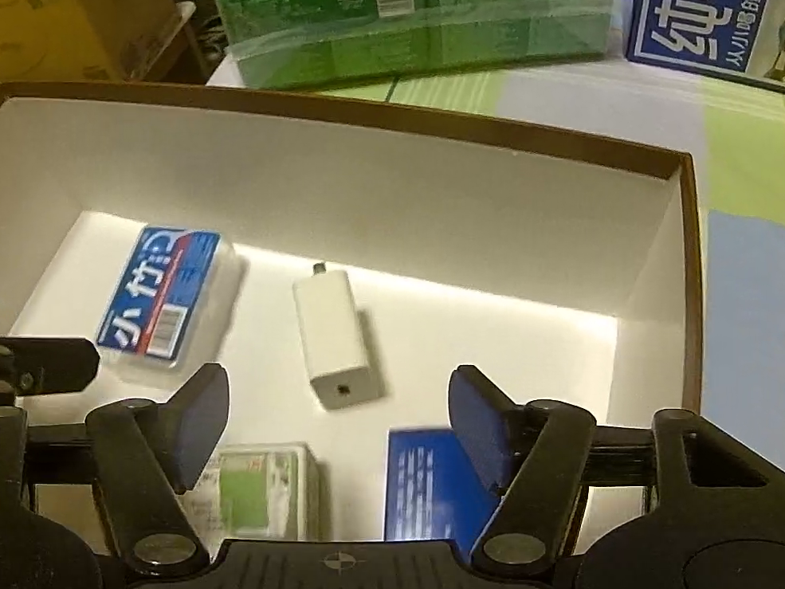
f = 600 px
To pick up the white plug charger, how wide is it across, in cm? 3
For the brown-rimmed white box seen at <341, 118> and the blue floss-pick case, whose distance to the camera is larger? blue floss-pick case
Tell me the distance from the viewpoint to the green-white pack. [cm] 23
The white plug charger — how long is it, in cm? 6
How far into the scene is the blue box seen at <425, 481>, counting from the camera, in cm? 19
